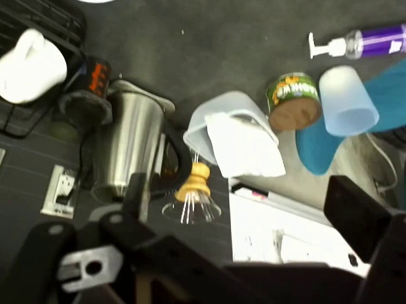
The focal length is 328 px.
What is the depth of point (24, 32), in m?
0.568
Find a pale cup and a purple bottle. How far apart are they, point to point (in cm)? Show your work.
Pale cup: at (346, 100), depth ~ 62.1 cm
Purple bottle: at (387, 40), depth ~ 56.7 cm
Difference across the image ~ 10.4 cm
Depth difference = 62.1 - 56.7 = 5.4 cm
Straight-line distance = sqrt(difference across the image**2 + depth difference**2) = sqrt(10.4**2 + 5.4**2) = 11.7 cm
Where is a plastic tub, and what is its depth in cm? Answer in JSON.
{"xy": [219, 102], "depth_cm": 73.4}
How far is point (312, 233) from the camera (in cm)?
143.7
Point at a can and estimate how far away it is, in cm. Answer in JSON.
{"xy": [295, 89], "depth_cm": 66.2}
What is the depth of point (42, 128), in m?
0.763
